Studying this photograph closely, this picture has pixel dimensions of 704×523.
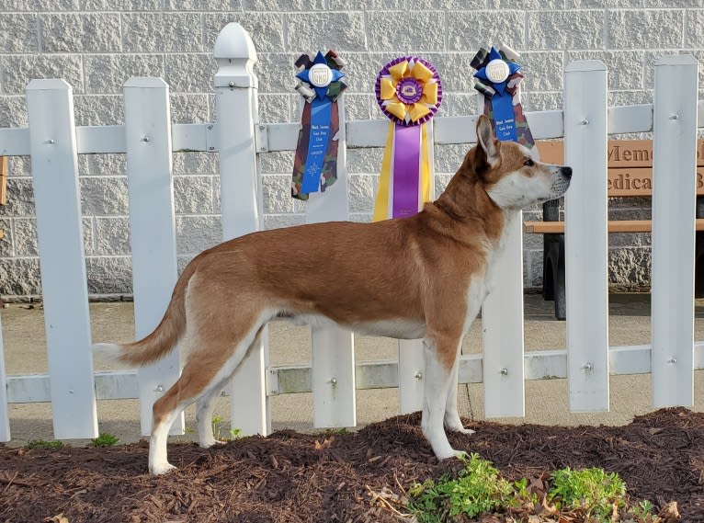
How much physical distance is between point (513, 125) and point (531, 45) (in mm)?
4158

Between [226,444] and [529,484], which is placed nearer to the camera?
[529,484]

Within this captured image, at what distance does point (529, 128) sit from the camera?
11.4 ft

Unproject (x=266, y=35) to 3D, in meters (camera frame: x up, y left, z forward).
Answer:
(2.28, 0.87, 7.02)

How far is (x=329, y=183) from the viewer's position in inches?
138

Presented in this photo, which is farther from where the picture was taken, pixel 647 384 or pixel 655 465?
pixel 647 384

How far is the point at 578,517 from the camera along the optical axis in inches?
97.7

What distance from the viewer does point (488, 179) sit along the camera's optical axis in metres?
3.13

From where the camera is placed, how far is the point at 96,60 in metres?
7.03

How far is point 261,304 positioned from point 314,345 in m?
0.65

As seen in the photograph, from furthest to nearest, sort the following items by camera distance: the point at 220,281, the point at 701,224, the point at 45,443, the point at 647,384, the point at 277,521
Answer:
the point at 701,224, the point at 647,384, the point at 45,443, the point at 220,281, the point at 277,521

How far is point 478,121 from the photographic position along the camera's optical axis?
9.67 feet

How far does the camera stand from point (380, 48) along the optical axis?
7070 millimetres

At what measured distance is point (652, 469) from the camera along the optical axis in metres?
2.82

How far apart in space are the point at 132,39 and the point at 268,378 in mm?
4755

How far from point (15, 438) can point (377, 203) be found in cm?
242

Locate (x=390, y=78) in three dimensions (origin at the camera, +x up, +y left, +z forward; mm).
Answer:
(918, -191, 3486)

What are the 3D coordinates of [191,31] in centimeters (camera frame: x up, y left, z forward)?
(232, 162, 701)

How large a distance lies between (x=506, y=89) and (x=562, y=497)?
1921 mm

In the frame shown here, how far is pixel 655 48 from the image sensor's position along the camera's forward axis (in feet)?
23.6

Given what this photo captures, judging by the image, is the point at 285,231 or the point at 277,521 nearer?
the point at 277,521

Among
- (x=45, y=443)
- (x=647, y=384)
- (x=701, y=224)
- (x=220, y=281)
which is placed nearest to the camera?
(x=220, y=281)

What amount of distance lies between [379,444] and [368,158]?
4.46m
